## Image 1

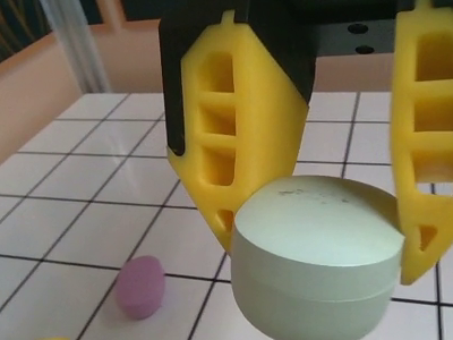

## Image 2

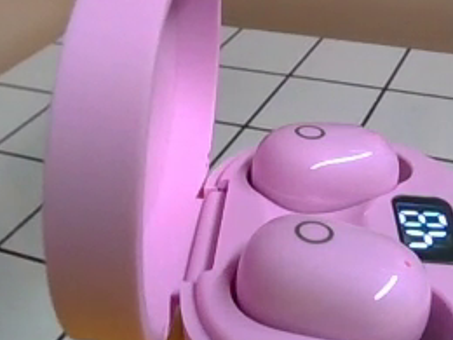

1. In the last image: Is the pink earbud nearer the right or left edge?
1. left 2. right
2. right
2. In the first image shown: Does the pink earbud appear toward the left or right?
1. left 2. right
1. left
